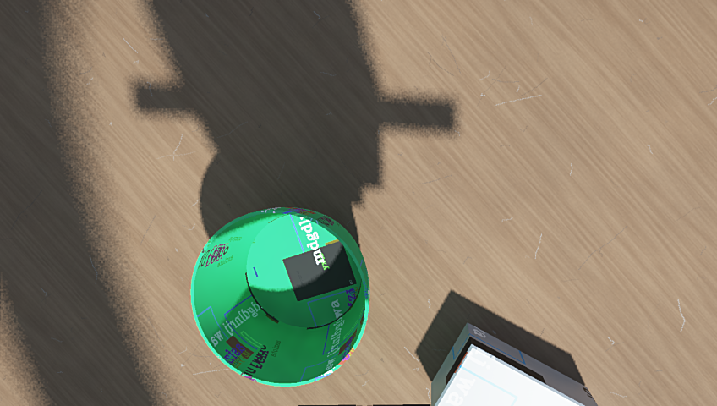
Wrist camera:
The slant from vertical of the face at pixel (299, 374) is 4°.
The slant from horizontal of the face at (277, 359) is 82°.
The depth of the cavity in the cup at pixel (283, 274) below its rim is 36 mm.
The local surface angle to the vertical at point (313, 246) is 90°.
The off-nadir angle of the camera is 11°.
